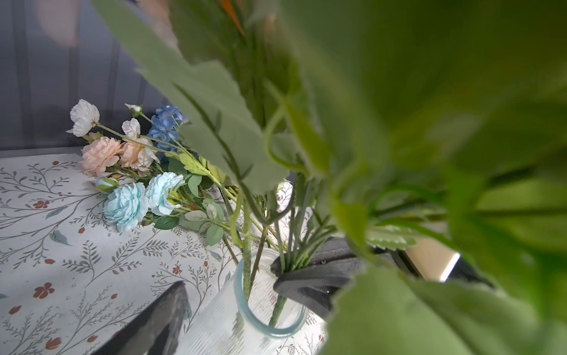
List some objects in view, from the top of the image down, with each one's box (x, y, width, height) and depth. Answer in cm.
white artificial flower: [66, 99, 34, 38], 32.7 cm
blue hydrangea flower: [155, 105, 33, 19], 39.3 cm
blue hydrangea flower: [148, 115, 32, 36], 38.8 cm
white artificial flower: [122, 118, 19, 22], 37.8 cm
peach artificial flower: [82, 136, 41, 40], 35.5 cm
white artificial flower: [136, 137, 23, 30], 39.0 cm
light blue artificial flower: [146, 172, 38, 44], 34.7 cm
light blue artificial flower: [94, 177, 25, 17], 34.0 cm
light blue artificial flower: [103, 182, 46, 51], 30.5 cm

